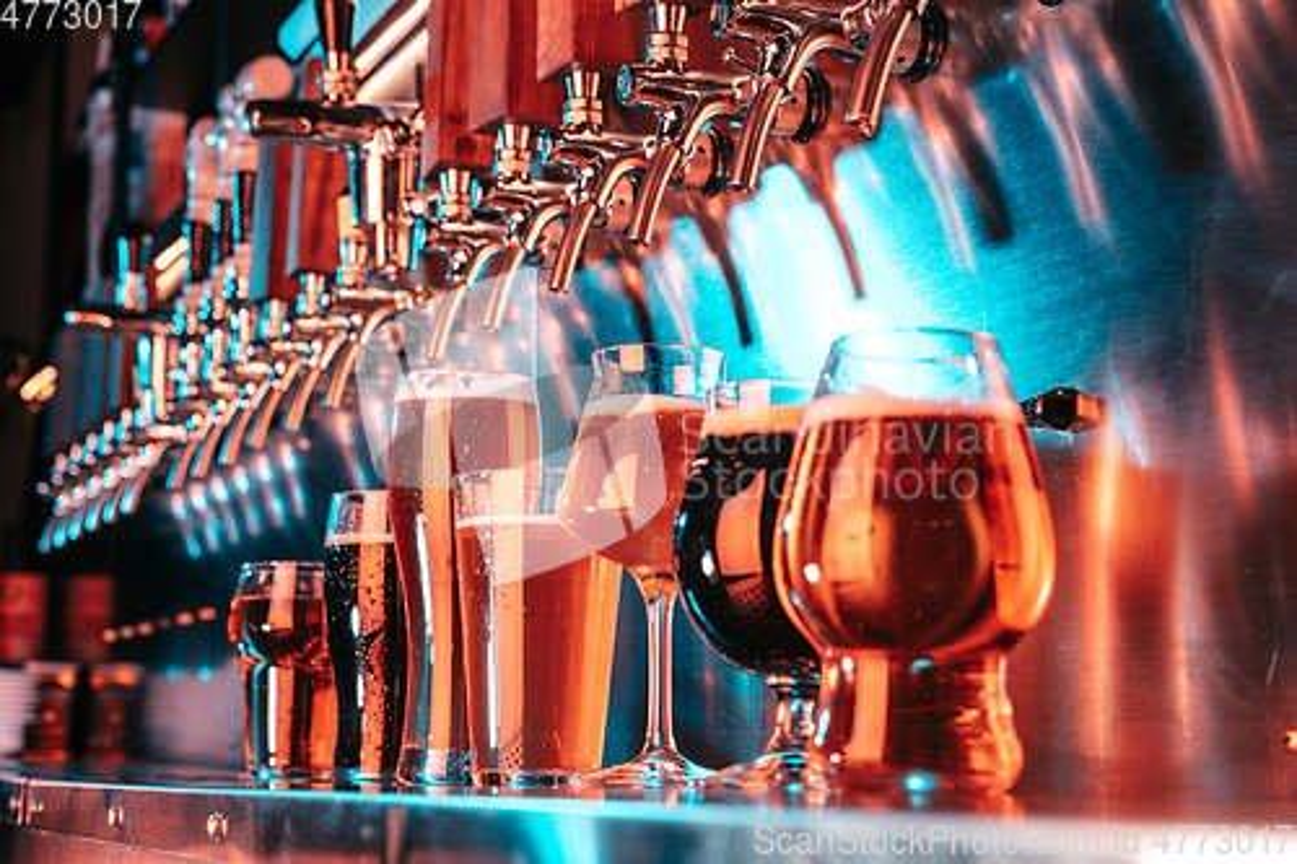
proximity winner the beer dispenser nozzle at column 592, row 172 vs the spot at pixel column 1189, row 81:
spot at pixel column 1189, row 81
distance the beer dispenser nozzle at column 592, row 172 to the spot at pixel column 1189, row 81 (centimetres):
31.6
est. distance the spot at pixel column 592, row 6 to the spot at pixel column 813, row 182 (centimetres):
13.8
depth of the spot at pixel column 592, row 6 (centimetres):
109.3
